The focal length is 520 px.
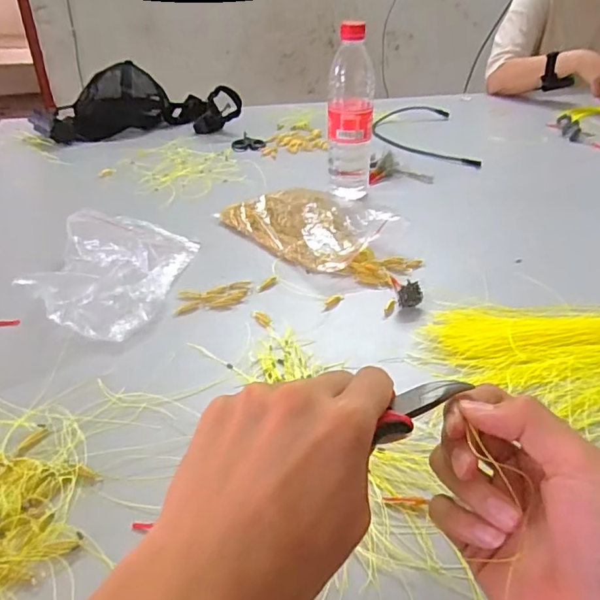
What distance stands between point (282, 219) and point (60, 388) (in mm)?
347

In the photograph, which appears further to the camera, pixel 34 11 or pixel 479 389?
pixel 34 11

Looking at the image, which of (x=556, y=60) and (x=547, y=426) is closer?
(x=547, y=426)

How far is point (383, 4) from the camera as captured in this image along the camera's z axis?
1752 mm

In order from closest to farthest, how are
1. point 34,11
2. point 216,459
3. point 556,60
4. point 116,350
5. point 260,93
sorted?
point 216,459, point 116,350, point 556,60, point 34,11, point 260,93

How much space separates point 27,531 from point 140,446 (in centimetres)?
8.4

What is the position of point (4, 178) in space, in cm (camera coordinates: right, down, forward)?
(-43.5, -17.9, 76.2)

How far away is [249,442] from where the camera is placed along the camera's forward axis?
22.2cm

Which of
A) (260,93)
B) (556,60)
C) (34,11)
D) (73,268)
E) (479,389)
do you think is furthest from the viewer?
(260,93)

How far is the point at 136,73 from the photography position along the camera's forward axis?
0.98 meters

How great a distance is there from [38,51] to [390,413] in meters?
1.91

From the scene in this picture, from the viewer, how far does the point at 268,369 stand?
44.1 centimetres

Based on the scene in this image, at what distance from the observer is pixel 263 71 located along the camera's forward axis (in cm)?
183.0

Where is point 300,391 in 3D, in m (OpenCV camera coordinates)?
(0.000, 0.041, 0.228)

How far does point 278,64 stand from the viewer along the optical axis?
1826mm

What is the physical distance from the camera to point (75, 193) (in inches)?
28.96

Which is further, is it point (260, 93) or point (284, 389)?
point (260, 93)

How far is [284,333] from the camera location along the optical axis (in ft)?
1.59

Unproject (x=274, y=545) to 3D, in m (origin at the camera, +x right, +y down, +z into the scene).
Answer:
(-0.010, 0.094, 0.199)

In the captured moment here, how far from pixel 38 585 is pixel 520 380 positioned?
375mm

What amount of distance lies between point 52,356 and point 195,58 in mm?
1587

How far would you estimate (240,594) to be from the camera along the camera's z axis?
0.623ft

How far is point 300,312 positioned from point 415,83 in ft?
5.80
